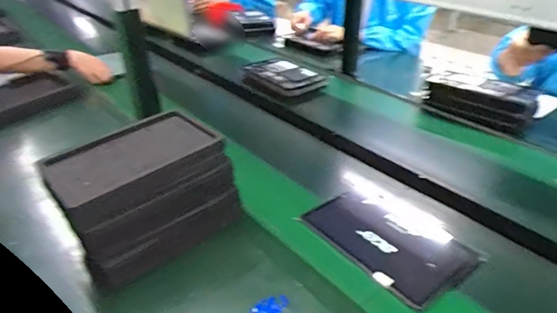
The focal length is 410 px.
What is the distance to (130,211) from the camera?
59.7 cm

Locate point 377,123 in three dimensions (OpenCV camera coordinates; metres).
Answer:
(0.288, -0.097, 1.194)

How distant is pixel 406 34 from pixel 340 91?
0.529m

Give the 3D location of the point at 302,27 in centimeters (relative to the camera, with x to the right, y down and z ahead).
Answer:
(10.2, -55.1, 175.5)

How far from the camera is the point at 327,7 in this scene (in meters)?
1.850

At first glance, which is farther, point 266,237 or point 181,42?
point 181,42

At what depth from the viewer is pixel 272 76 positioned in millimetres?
1314

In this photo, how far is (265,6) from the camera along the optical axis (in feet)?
7.383

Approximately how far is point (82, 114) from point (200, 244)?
0.805 metres

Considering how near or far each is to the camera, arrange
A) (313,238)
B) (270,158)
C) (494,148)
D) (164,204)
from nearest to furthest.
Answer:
(164,204) → (313,238) → (494,148) → (270,158)

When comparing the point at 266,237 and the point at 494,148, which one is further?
the point at 494,148

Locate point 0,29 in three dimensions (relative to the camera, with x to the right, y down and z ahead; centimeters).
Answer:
(-142.0, -64.7, 210.3)

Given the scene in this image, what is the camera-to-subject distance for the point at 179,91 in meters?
1.505

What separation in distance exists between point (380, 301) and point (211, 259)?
26.7cm

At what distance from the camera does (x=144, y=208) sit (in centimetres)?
60.8

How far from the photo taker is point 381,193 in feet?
2.623

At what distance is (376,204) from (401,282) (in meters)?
0.181

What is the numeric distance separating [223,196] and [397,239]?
29.9cm

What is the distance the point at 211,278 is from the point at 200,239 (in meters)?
0.078

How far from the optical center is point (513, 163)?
0.955m

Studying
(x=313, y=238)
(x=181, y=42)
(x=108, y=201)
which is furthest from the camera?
(x=181, y=42)

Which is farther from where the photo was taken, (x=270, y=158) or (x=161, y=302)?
(x=270, y=158)

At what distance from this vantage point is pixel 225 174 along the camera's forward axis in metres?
0.685
